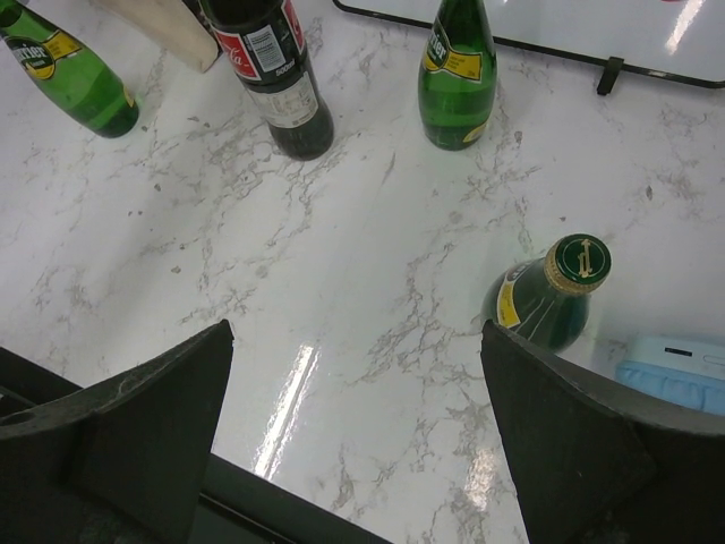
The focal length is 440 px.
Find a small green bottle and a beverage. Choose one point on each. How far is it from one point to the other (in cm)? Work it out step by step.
Small green bottle: pixel (66, 70), depth ≈ 42.7 cm
Beverage: pixel (457, 76), depth ≈ 34.8 cm
Gap across the image ≈ 36.6 cm
Depth gap = 42.7 − 34.8 = 7.9 cm
Total distance = √(gap across the image² + depth gap²) = √(36.6² + 7.9²) = 37.4 cm
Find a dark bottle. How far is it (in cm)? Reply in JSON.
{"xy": [261, 36], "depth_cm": 31.4}
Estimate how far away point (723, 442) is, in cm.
4.8
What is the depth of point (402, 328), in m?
0.397
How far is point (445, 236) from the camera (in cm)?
41.7
